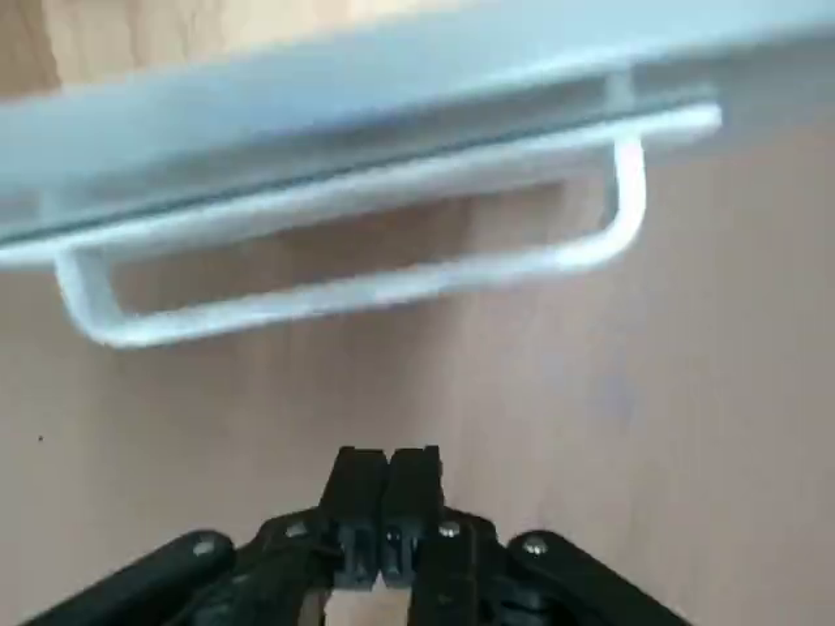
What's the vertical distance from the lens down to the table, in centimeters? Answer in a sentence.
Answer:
The camera is 39.5 centimeters above the table.
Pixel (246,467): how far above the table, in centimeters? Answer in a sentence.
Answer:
Measured up from the table, pixel (246,467) is at 0.0 centimeters.
